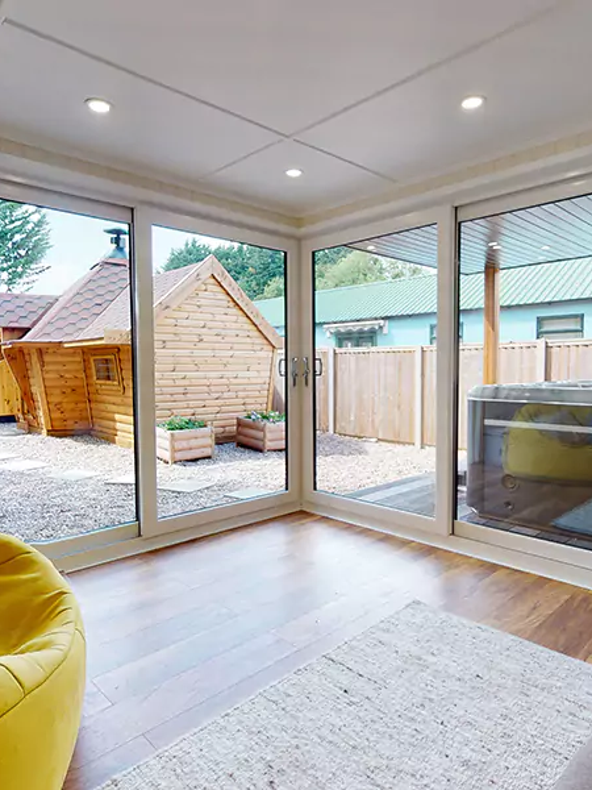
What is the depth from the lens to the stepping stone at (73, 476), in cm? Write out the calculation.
Opposite edges: (49, 475), (97, 475)
Real size across the view ≈ 31.0 cm
Size in pixels = 97 − 49 = 48 px
Focal length ≈ 540 px
Distance = focal length × real size / size in pixels = 540 × 31.0 / 48 = 348.8 cm
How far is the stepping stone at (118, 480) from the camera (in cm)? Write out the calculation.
Opposite edges: (105, 482), (135, 481)
Real size across the view ≈ 19.8 cm
Size in pixels = √((135 − 105)² + (482 − 481)²) = 30 px
Distance = focal length × real size / size in pixels = 540 × 19.8 / 30 = 356.4 cm
